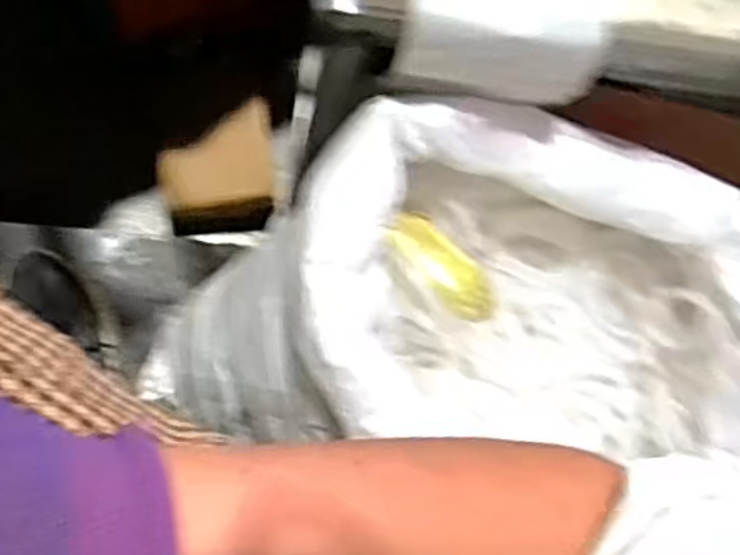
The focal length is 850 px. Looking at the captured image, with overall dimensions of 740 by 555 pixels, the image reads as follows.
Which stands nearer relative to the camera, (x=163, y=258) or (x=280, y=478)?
(x=280, y=478)

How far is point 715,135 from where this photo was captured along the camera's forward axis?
1.008 m

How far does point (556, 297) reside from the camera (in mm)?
684

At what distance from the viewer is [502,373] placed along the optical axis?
675mm

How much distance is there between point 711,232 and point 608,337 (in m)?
0.102

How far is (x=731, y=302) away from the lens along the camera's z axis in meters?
0.639

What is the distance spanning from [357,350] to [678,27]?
0.874ft

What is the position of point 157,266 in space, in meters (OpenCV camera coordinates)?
(-0.231, -0.010, 0.906)

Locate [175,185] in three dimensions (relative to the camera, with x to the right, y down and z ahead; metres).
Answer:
(-0.233, -0.108, 0.991)

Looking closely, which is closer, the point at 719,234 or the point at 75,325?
the point at 719,234

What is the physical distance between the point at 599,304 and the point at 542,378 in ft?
0.224

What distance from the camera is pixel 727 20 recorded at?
0.526 meters

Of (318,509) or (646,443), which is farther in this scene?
(646,443)

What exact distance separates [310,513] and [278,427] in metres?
0.361

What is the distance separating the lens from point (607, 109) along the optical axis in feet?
3.407

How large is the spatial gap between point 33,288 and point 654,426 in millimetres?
566

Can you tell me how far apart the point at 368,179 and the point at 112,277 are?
0.465 meters

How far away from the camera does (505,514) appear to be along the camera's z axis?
0.339 metres

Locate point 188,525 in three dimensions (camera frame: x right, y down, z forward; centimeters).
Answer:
(-5.3, 7.0, 25.1)

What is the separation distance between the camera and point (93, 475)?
23.6 centimetres

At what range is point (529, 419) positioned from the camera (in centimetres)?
67.2

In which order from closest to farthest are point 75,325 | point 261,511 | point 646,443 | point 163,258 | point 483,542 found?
point 261,511 < point 483,542 < point 646,443 < point 75,325 < point 163,258

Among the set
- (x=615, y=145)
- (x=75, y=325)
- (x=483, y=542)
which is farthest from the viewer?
(x=75, y=325)
